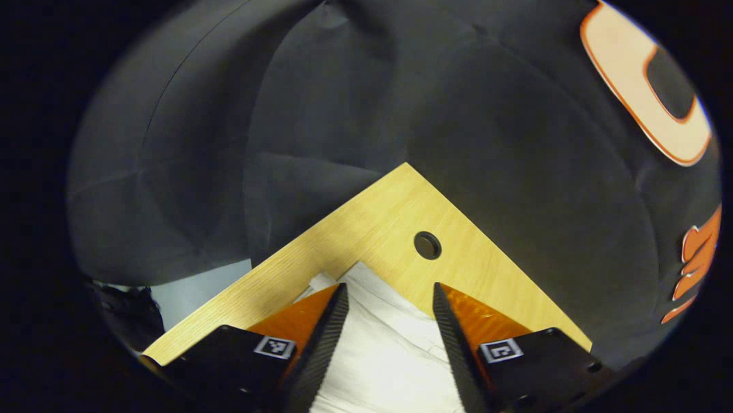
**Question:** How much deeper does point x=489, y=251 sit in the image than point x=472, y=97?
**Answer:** 13.6 cm

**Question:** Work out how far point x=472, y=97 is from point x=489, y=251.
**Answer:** 33.6 cm

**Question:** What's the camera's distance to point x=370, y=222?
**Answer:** 31.9 cm

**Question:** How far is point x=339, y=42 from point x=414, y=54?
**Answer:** 11.1 cm

